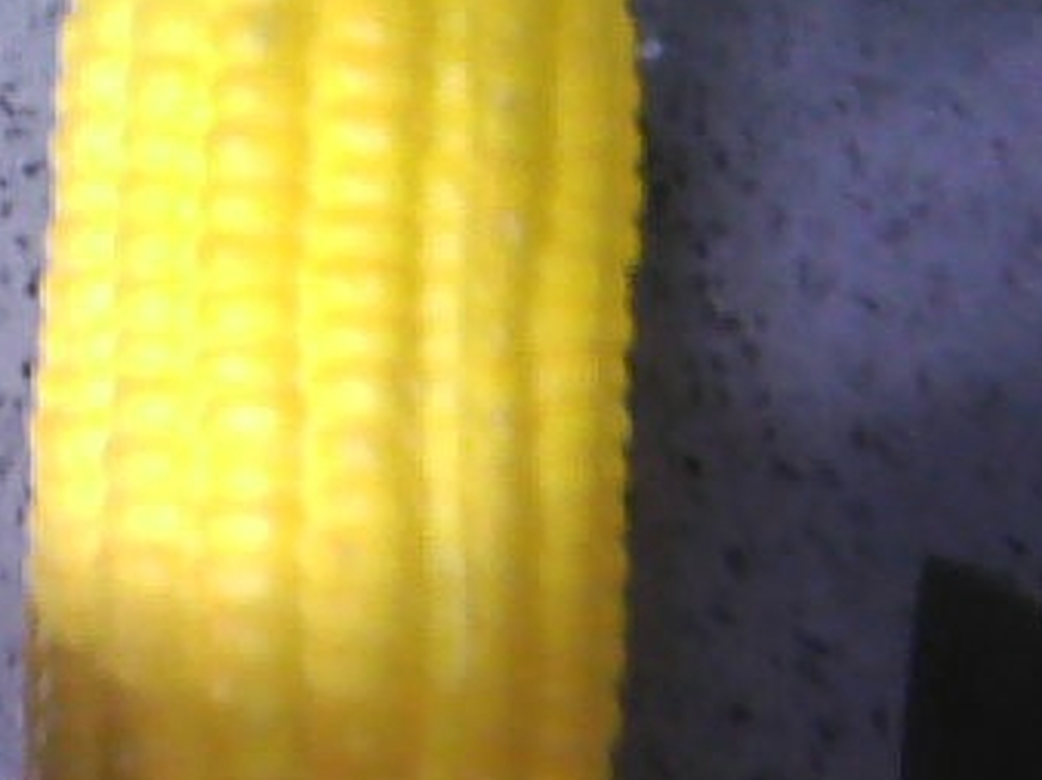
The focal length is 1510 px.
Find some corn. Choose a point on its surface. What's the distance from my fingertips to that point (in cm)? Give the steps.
Where the fingertips would meet: pixel (445, 738), depth ≈ 11.7 cm
Corn: pixel (331, 417), depth ≈ 11.3 cm
Forward = object depth - fingertip depth = 11.3 - 11.7 = -0.4 cm
Right of the fingertips ≈ -0.9 cm
Down from the fingertips ≈ -2.5 cm
Distance = √(forward² + right² + down²) = √((-0.4)² + (-0.9)² + (-2.5)²) = 2.7 cm
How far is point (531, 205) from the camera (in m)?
0.117
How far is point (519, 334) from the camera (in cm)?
11.7
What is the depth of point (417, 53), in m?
0.116
